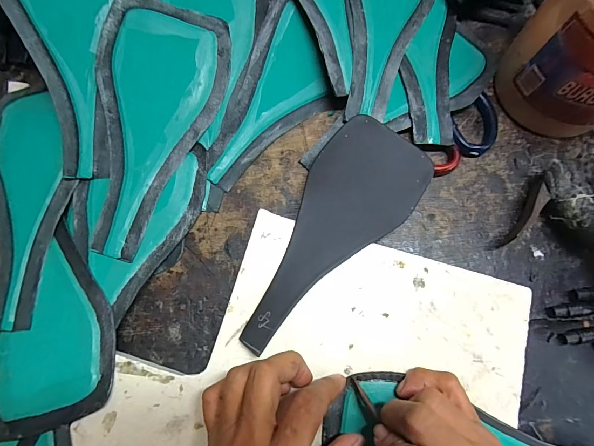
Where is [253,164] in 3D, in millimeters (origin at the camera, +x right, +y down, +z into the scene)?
(-40, -54, 299)

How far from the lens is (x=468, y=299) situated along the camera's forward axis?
0.248m

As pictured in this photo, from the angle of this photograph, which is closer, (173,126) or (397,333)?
(397,333)

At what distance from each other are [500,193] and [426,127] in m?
0.089

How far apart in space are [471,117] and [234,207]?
238mm

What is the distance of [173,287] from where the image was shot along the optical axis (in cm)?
27.3

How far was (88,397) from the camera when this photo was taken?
22.8 cm

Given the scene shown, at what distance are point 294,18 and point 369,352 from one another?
0.928 ft

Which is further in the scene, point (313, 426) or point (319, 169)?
point (319, 169)

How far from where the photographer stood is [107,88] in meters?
0.278

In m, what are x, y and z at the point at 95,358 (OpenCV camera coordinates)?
(-0.145, 0.097, 0.235)

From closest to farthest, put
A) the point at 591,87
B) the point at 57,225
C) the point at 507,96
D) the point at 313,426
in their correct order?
the point at 313,426 → the point at 591,87 → the point at 57,225 → the point at 507,96

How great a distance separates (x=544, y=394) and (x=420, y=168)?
19.9 centimetres

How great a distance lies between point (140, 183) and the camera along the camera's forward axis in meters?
0.277

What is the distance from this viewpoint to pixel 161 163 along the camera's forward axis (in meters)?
0.282

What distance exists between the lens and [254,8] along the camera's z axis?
11.35 inches

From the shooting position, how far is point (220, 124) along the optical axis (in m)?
0.294

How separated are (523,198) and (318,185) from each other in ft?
0.601

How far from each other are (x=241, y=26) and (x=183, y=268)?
0.711 ft

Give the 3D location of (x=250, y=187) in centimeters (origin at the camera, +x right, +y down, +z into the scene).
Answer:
(-4.2, -3.2, 29.5)

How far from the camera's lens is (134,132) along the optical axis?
0.918 feet

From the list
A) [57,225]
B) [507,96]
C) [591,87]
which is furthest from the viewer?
[507,96]
